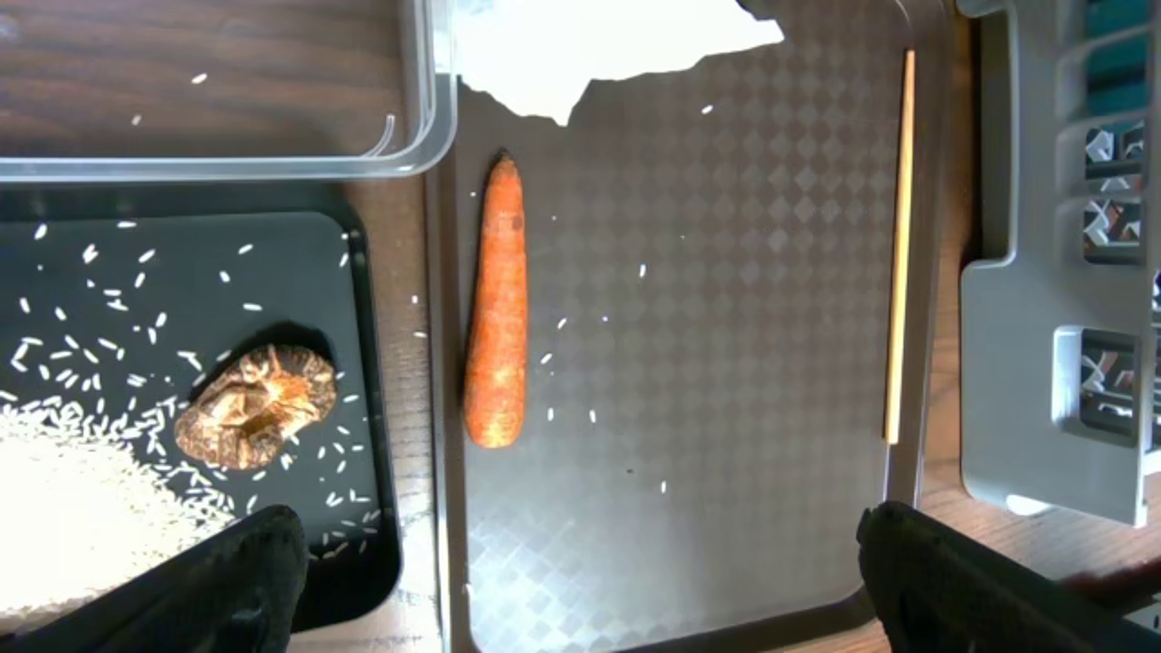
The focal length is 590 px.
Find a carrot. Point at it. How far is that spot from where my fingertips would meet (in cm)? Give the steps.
Where the fingertips would meet: pixel (582, 536), depth: about 9.5 cm
Carrot: pixel (497, 350), depth: about 27.5 cm
Ahead = object depth - fingertip depth = 27.5 - 9.5 = 18.0 cm
Right of the fingertips: about -4.1 cm
Down from the fingertips: about -2.3 cm
Straight-line distance = sqrt(ahead^2 + right^2 + down^2) = sqrt(18.0^2 + (-4.1)^2 + (-2.3)^2) = 18.6 cm
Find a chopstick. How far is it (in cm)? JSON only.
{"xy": [909, 62], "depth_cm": 35.1}
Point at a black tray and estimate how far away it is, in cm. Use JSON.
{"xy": [200, 220], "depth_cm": 24.8}
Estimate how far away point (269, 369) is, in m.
0.25
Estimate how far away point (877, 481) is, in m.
0.38
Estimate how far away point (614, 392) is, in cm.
31.9
